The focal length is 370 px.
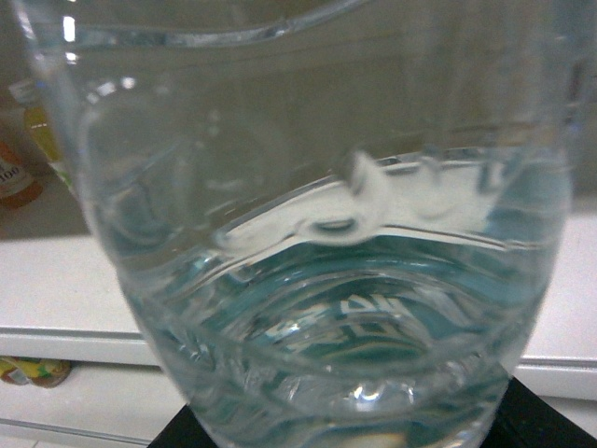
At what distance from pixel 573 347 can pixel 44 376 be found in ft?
2.331

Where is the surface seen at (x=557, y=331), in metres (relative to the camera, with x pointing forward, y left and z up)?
(0.265, -0.180, -0.072)

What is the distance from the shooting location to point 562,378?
10.09 inches

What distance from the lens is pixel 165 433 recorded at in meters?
0.075

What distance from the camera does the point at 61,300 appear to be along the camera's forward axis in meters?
0.380

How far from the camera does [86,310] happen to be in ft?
1.172

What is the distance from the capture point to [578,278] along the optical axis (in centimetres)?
29.1

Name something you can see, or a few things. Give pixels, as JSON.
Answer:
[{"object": "water bottle", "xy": [318, 280]}]

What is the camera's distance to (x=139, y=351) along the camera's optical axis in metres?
0.324

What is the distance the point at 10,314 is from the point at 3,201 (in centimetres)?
29.8

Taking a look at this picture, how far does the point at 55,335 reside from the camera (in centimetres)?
35.3

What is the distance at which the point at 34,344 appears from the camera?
36.2 centimetres

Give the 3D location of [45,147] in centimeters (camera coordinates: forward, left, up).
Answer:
(39.6, 27.7, 9.0)

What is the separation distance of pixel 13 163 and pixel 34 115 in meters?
0.306
